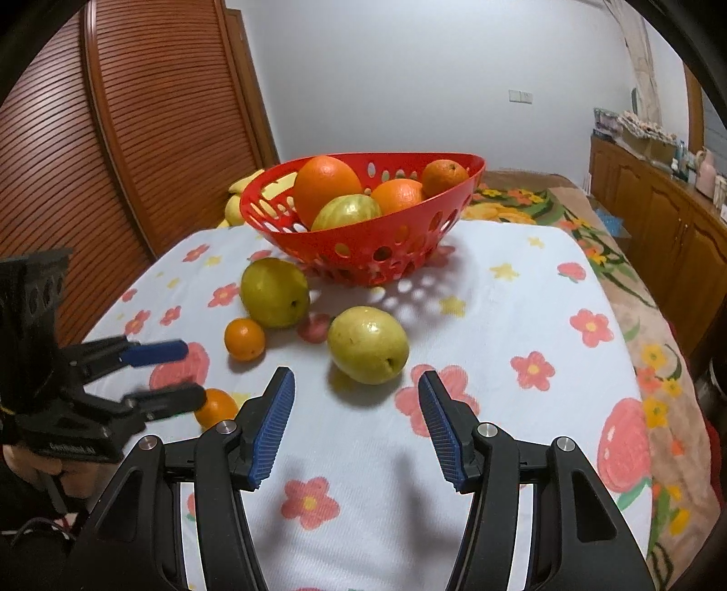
Is a red basket visible? Return a boolean.
Answer: true
Locate a large green fruit with one point.
Answer: (273,293)
how far apart pixel (376,318) and the smaller green fruit at (367,343)
In cm, please.
Answer: 2
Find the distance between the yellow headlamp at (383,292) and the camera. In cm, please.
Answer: no yellow headlamp in view
